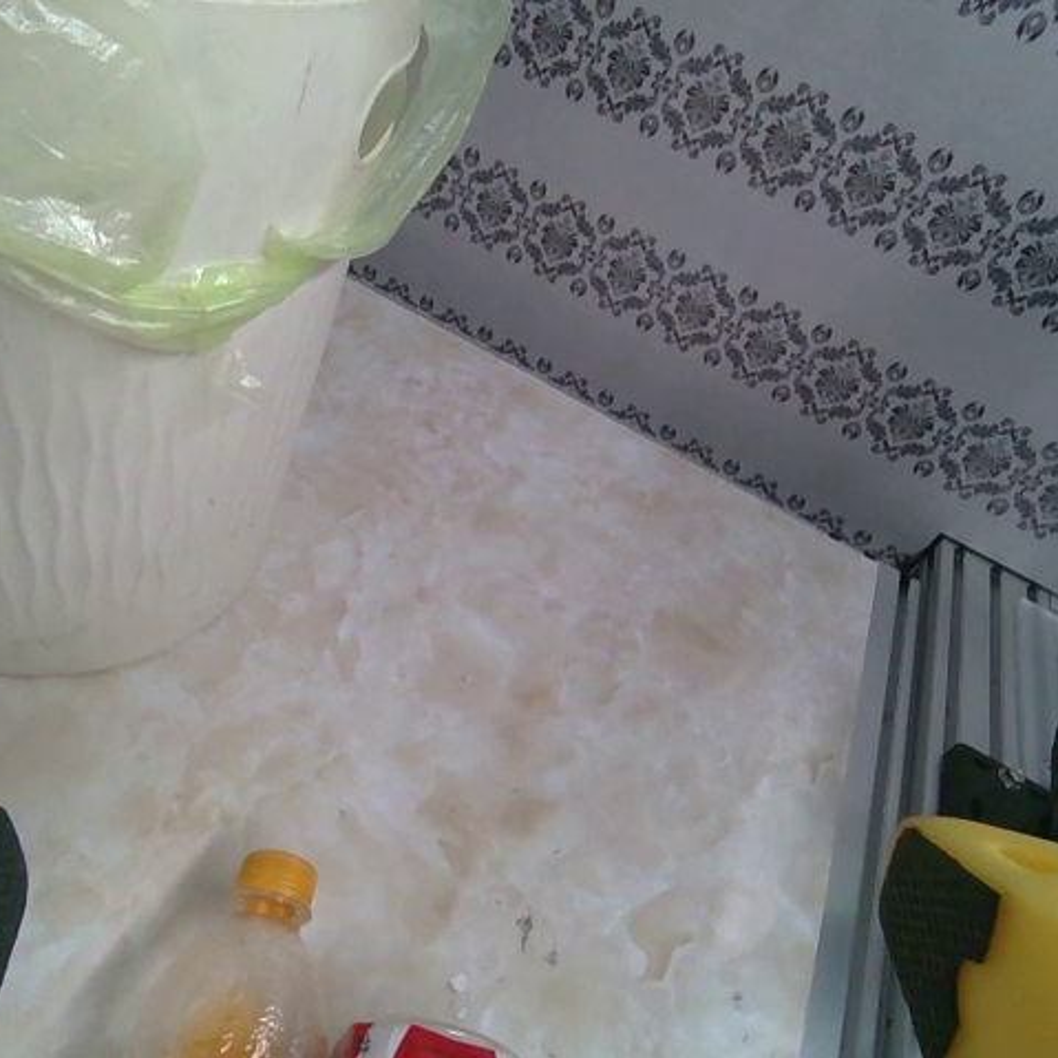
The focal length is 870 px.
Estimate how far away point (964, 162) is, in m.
0.53
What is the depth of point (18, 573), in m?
0.33
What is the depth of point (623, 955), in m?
0.38
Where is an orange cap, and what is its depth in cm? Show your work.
Position in the image: (279, 873)
Opposite edges: (244, 865), (315, 884)
Apparent span = √((315 − 244)² + (884 − 865)²) = 73 px
True span ≈ 2.7 cm
Depth = focal length × true span / apparent span = 870 × 2.7 / 73 = 32.2 cm
